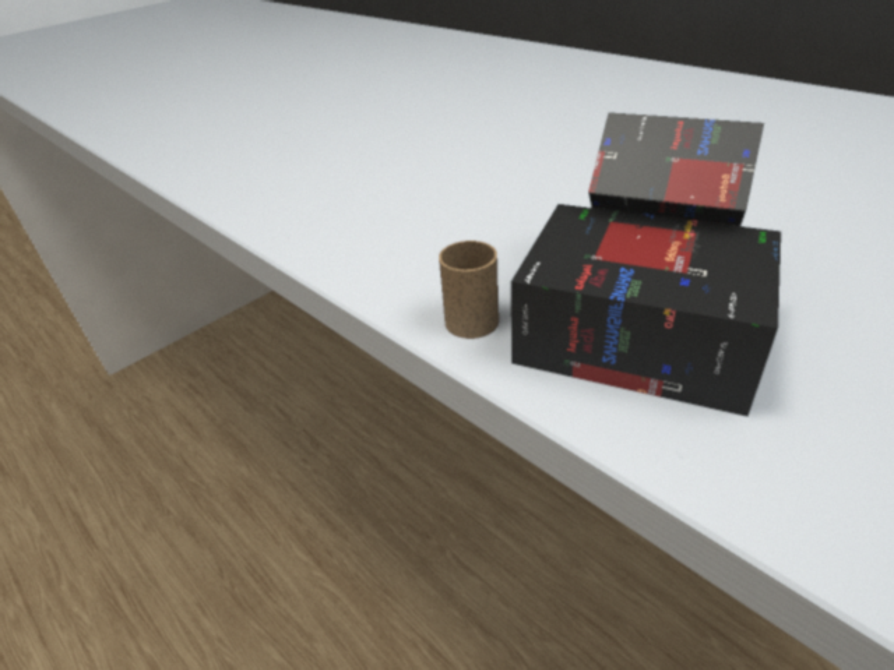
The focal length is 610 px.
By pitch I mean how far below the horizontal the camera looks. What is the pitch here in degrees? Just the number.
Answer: 39
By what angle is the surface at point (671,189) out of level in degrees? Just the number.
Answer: 38
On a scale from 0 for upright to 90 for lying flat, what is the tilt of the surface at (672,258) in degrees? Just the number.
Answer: 90
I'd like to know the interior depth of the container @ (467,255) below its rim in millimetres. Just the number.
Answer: 41
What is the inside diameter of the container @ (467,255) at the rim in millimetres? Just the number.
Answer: 29
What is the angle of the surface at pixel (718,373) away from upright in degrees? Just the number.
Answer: 0
